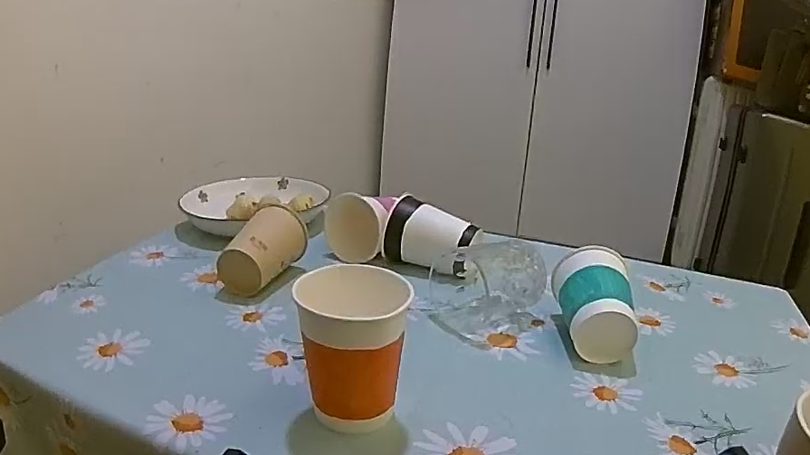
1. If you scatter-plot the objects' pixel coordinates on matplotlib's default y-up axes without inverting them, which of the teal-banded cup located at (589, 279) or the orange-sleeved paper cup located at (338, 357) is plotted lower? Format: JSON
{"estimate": "the teal-banded cup"}
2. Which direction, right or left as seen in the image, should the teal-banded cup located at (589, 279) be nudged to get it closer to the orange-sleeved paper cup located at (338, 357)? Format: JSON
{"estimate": "left"}
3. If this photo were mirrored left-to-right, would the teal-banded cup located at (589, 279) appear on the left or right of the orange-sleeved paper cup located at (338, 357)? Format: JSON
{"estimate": "left"}
